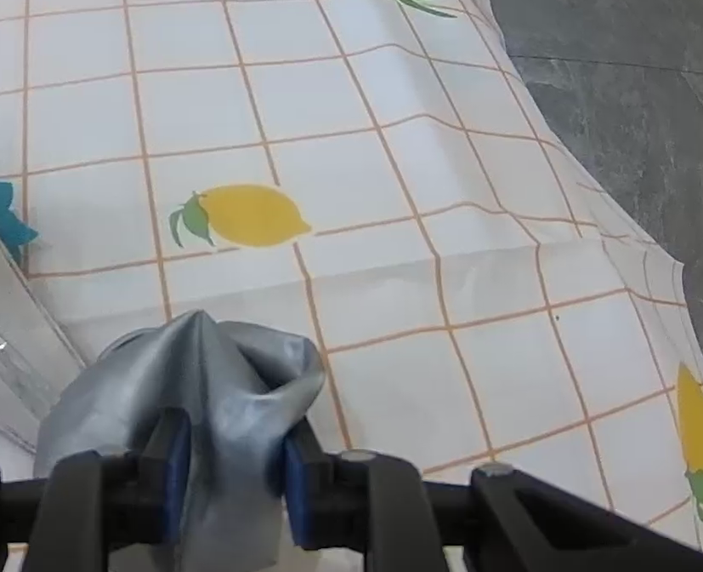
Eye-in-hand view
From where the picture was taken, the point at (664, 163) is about 100.2 centimetres away.
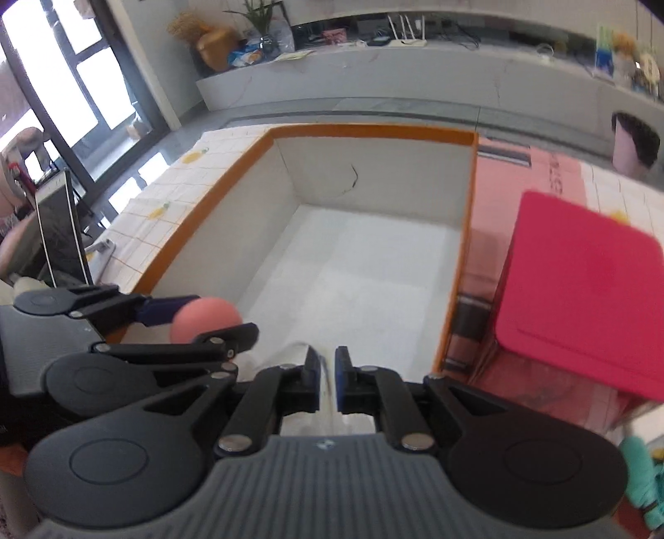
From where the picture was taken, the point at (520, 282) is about 13.5 centimetres away.
